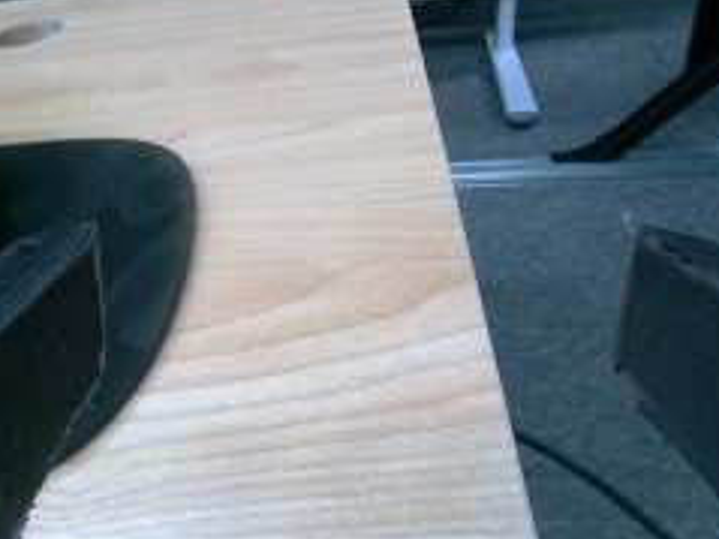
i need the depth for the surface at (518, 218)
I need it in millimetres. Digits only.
1231
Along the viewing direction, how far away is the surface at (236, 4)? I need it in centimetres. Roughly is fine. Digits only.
41
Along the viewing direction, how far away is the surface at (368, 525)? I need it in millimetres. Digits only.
139
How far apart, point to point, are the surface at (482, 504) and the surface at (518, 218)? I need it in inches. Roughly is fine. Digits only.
45
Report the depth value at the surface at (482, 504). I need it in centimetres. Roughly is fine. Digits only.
14
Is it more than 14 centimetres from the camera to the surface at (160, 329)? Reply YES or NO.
YES.
